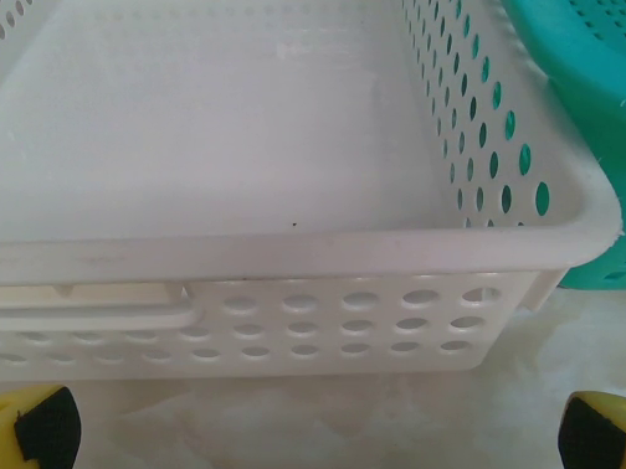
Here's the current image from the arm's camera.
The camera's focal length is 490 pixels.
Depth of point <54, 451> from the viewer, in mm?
The camera is 88 mm from point <54, 451>.
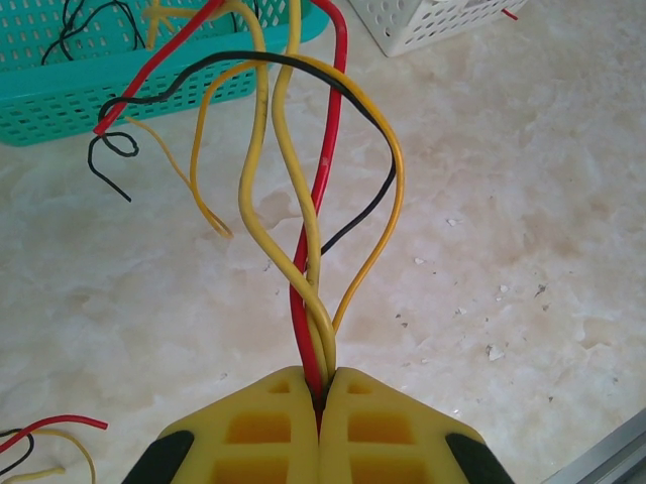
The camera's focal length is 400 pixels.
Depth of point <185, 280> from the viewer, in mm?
The camera is 284 mm from point <185, 280>.
